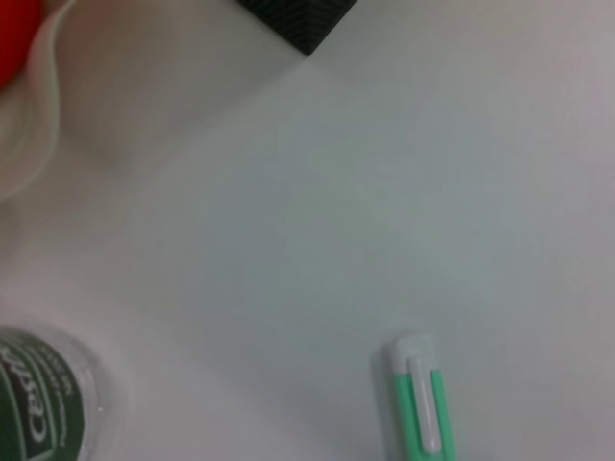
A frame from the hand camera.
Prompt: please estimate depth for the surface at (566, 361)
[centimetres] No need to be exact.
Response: 21 cm or so.

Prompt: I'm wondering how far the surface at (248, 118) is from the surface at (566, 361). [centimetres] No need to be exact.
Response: I get 15 cm.

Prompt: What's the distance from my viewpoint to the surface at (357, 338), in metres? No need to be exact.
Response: It's roughly 0.21 m from the lens.

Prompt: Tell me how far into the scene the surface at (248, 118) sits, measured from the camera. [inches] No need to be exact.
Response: Maybe 9 in.

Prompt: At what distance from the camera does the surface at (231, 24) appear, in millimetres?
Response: The depth is 233 mm.

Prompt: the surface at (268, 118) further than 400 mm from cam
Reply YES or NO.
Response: NO

